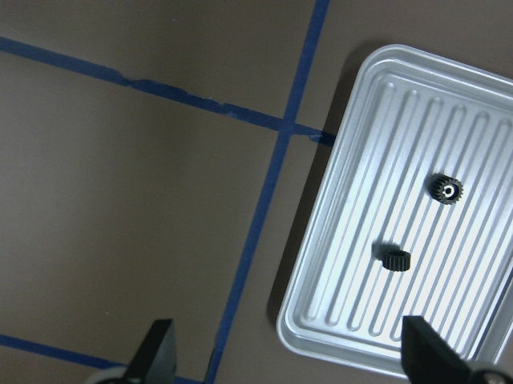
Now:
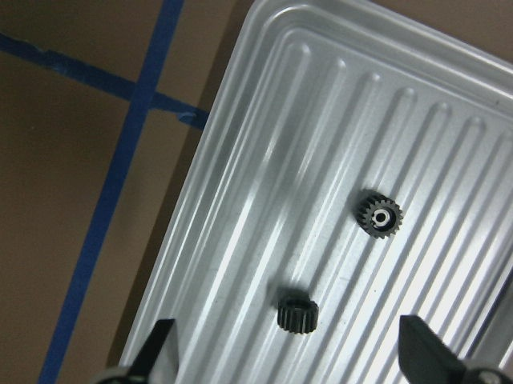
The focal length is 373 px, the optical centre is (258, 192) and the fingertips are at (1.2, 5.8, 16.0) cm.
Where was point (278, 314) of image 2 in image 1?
[384, 261]
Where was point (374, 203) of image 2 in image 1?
[444, 181]
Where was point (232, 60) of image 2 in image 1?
[351, 99]
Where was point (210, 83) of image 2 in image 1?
[331, 114]
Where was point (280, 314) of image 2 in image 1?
[385, 260]
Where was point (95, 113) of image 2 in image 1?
[256, 141]
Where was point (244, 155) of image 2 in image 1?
[355, 159]
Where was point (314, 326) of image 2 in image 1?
[409, 265]
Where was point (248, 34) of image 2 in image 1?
[359, 80]
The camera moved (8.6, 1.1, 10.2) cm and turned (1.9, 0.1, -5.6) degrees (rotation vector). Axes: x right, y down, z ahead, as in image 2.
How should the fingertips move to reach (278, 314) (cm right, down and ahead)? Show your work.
Same point in image 1: (384, 261)
Lens distortion: small
Without the rotation = (384, 261) rotated by (-1.9, -0.1, 5.6) degrees = (376, 286)
Shift in x = 376 − 278 = 98 px
Pixels from centre = 376 − 258 = 118 px
Depth = (focal length × move right − pixels from centre × move ahead) ÷ shift = (373 × 8.6 − 118 × 10.2) ÷ 98 = (3207.8 − 1203.6) ÷ 98 = 2004.2 ÷ 98 = 20.5 cm
Right of the camera = (x − centre x) × depth ÷ focal length = (278 − 258) × 20.5 ÷ 373 = 1.1 cm
Down from the camera = (y − centre y) × depth ÷ focal length = (314 − 192) × 20.5 ÷ 373 = 6.7 cm
Offset = (right, down, depth) − fingertips = (1.1, 6.7, 20.5) − (1.2, 5.8, 16.0) = (-0.1, 0.9, 4.5) cm
Is that point where the fingertips would close? no
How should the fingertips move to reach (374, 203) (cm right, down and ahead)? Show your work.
Same point in image 1: (444, 181)
Lens distortion: small
Without the rotation = (444, 181) rotated by (-1.9, -0.1, 5.6) degrees = (443, 212)
Shift in x = 443 − 374 = 69 px
Pixels from centre = 443 − 258 = 185 px
Depth = (focal length × move right − pixels from centre × move ahead) ÷ shift = (373 × 8.6 − 185 × 10.2) ÷ 69 = (3207.8 − 1887) ÷ 69 = 1320.8 ÷ 69 = 19.1 cm
Right of the camera = (x − centre x) × depth ÷ focal length = (374 − 258) × 19.1 ÷ 373 = 5.9 cm
Down from the camera = (y − centre y) × depth ÷ focal length = (203 − 192) × 19.1 ÷ 373 = 0.6 cm
Offset = (right, down, depth) − fingertips = (5.9, 0.6, 19.1) − (1.2, 5.8, 16.0) = (4.7, -5.2, 3.1) cm
Is that point where the fingertips would close? no
